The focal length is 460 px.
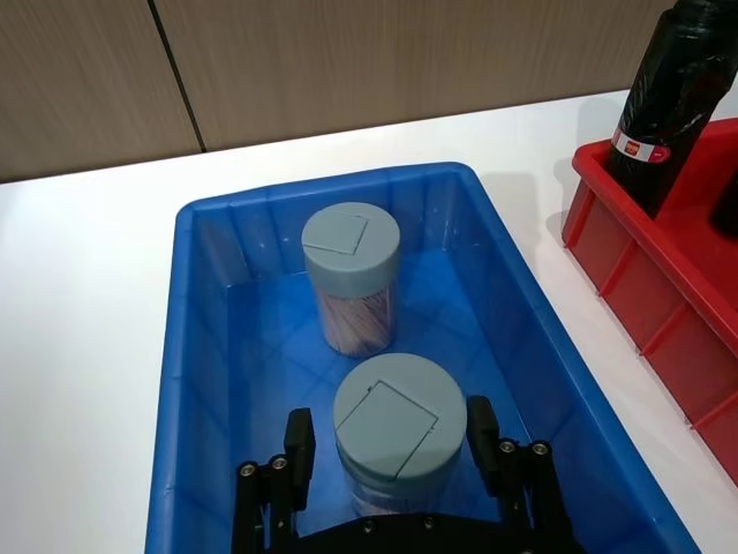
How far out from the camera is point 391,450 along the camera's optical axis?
153mm

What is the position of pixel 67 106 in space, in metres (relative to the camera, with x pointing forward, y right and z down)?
(0.357, -0.241, -0.130)

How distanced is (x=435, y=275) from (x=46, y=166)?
0.35 metres

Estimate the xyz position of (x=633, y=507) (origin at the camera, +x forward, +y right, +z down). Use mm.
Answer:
(152, 89, 80)

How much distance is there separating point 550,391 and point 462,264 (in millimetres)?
107

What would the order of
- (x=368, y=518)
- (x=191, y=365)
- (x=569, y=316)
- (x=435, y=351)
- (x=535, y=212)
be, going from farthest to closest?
1. (x=535, y=212)
2. (x=569, y=316)
3. (x=435, y=351)
4. (x=191, y=365)
5. (x=368, y=518)

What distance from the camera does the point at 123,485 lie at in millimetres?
226

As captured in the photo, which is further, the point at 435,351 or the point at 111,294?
the point at 111,294

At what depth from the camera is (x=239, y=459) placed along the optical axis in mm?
224

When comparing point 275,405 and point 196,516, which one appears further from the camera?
point 275,405

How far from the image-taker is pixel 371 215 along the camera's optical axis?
223 millimetres

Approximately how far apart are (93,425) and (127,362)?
0.04 m

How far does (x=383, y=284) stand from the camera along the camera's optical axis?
213 millimetres

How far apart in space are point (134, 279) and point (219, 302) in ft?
0.30

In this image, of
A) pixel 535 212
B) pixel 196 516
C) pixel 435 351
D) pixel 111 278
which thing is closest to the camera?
pixel 196 516

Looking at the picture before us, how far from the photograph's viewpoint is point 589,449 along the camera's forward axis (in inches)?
6.88

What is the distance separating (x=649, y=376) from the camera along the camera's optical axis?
26.3cm

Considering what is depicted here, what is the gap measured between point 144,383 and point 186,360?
0.10 m

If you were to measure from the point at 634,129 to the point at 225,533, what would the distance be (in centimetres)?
28.3

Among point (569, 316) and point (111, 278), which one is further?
point (111, 278)

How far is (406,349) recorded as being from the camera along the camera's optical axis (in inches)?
10.48

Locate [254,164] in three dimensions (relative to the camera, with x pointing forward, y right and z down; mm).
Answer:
(403, -104, -95)

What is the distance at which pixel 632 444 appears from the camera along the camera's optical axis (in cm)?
16.1
